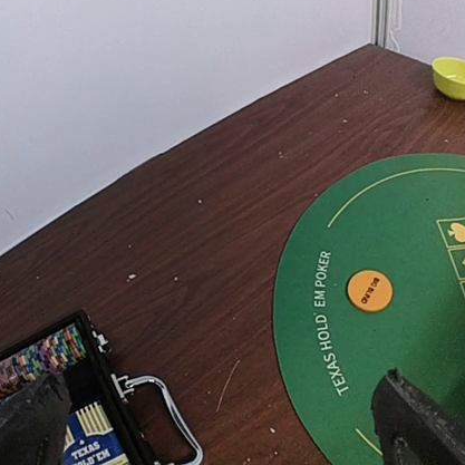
[request] If the robot pushed the orange button at <370, 292> sideways toward the metal handle at <131, 384>, would it push to the left or right, as seen by the camera?
[reply] Left.
[request] When passing the metal handle at <131, 384> over to the orange button at <370, 292>, does the object travel rightward in the photo?
[reply] Yes.
[request] If a horizontal line swept up the image from its bottom edge, which would it touch first, the metal handle at <131, 384> or the orange button at <370, 292>?
[reply] The metal handle.
[request] Reading the photo as a north-up map, which of the orange button at <370, 292> or the metal handle at <131, 384> would you reach first when walking in from its northern edge?
[reply] The orange button.
